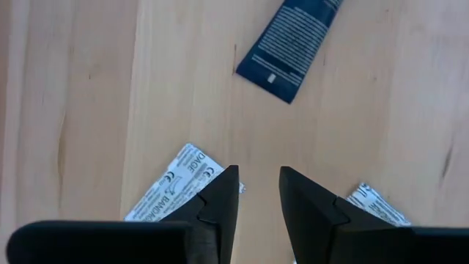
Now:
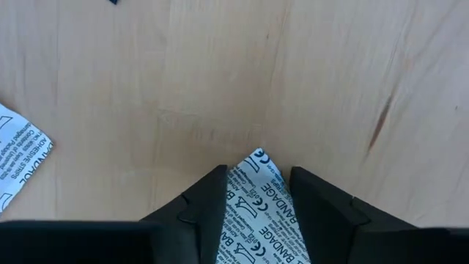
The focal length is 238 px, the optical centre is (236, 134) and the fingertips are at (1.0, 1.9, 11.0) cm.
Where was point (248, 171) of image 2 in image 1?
[359, 197]
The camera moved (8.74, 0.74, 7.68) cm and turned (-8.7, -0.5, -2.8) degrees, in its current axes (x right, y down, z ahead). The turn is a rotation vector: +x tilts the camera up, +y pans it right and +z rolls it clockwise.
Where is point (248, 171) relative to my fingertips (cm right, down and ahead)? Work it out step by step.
In image 1: (359, 197)
Lens distortion: small
With the camera's turn undone = (359, 197) rotated by (8.7, 0.5, 2.8) degrees = (356, 166)
Shift in x = 356 - 248 = 108 px
Pixels from centre = 356 - 236 = 120 px
Depth = (focal length * move right - pixels from centre * move ahead) / shift = (238 * 8.74 - 120 * 7.68) / 108 = (2080.12 - 921.6) / 108 = 1158.52 / 108 = 10.7 cm
Right of the camera = (x - centre x) * depth / focal length = (248 - 236) * 10.7 / 238 = 0.5 cm
Down from the camera = (y - centre y) * depth / focal length = (171 - 134) * 10.7 / 238 = 1.7 cm
From the fingertips = (right, down, depth) - fingertips = (0.5, 1.7, 10.7) - (1.0, 1.9, 11.0) = (-0.5, -0.2, -0.3) cm
Between the fingers? yes
